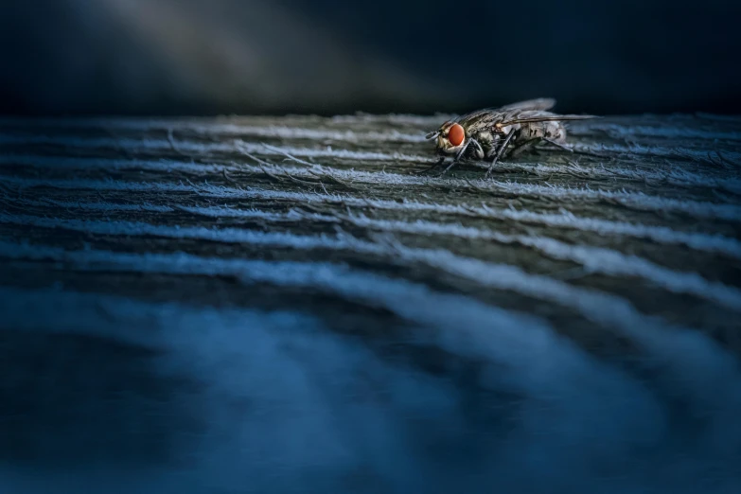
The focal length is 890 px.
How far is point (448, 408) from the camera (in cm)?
3.7
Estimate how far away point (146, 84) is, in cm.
6.1
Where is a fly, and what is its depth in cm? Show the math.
Pixel: (500, 132)
Opposite edges: (435, 147), (594, 116)
Size in pixels = sqrt((594 - 435)**2 + (147 - 116)**2) = 162 px
Physical size ~ 1.1 cm
Distance = focal length * physical size / size in pixels = 890 * 1.1 / 162 = 6.0 cm
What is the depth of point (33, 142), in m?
0.059
